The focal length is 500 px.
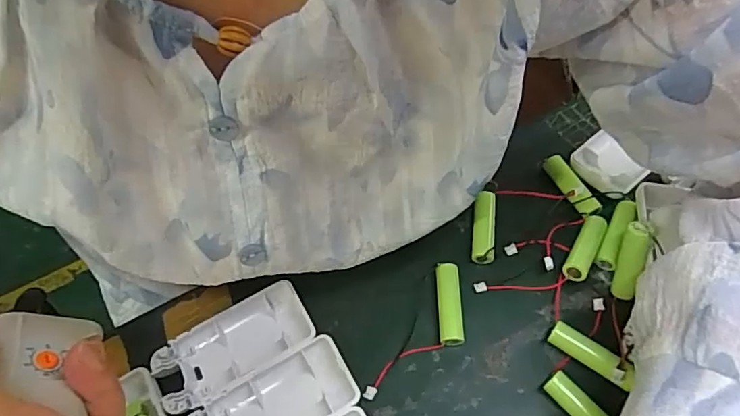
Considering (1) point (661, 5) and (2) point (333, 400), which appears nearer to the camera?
(1) point (661, 5)

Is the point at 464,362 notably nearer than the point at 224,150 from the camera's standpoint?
No

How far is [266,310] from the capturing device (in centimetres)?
32.0

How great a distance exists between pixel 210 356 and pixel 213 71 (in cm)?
18.3

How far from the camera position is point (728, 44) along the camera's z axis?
0.587 feet

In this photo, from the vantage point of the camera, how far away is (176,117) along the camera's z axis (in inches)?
8.68

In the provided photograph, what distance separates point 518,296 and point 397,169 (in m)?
0.117

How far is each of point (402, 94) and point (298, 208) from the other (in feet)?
0.261

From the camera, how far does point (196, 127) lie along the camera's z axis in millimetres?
224

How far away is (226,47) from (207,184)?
0.209 feet

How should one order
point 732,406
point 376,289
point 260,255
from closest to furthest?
point 732,406 < point 260,255 < point 376,289

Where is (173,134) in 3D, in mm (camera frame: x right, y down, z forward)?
(-88, -33, 222)

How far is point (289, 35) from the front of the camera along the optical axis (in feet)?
0.689

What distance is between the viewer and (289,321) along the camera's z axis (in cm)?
31.8

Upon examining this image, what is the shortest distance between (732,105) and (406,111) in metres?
0.138

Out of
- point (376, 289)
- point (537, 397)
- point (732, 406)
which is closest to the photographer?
point (732, 406)

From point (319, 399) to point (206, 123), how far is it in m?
0.171

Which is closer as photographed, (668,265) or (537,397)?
(668,265)

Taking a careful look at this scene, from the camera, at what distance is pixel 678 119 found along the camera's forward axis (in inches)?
8.69

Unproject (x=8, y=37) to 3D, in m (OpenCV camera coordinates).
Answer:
(-0.134, -0.063, 0.184)

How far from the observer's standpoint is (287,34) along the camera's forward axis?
21.0cm

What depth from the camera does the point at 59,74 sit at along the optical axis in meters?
0.182

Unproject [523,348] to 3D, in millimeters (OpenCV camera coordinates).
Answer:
(92, 85, 300)
